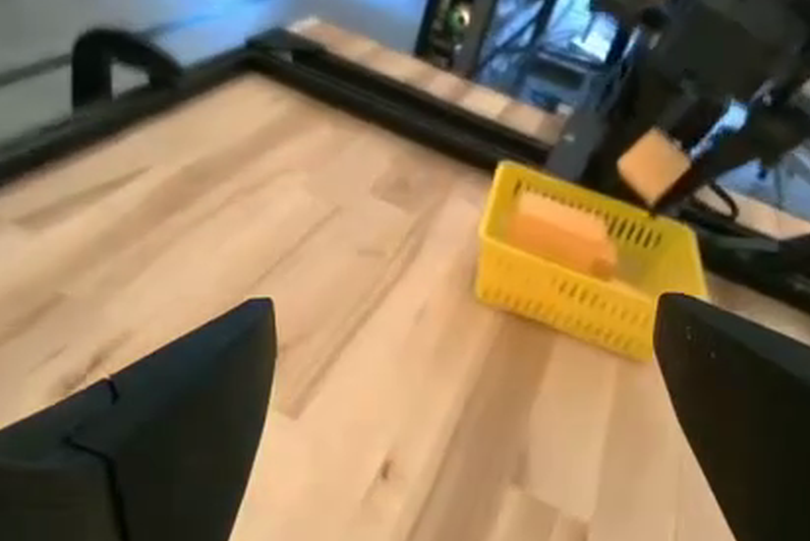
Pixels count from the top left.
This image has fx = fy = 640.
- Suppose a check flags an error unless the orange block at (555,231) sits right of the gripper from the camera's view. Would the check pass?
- Yes
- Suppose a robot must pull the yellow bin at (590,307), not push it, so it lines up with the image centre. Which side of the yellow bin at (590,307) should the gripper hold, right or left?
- Left
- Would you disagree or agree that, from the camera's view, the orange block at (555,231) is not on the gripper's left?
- Agree
